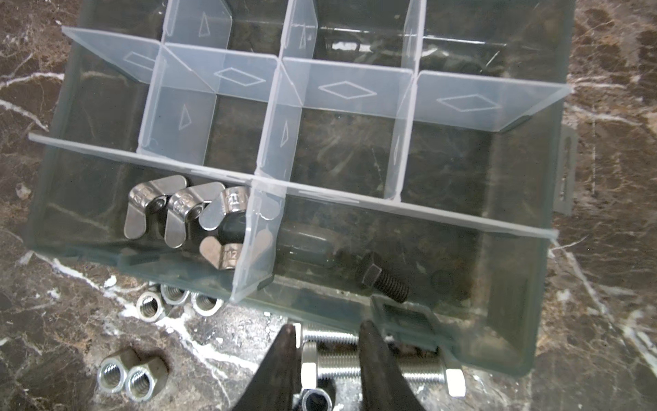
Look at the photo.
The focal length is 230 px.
1. camera frame (x right, y down, z forward): where is the small silver nut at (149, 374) relative to the fingertip point, in millimetres?
(-129, 66, 73)
2. If the gripper had to move its fingertip point to the black screw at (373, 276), what x, y, z displacement in millimetres along the camera axes (x right, y down, z forward) would that be?
(29, -8, 49)
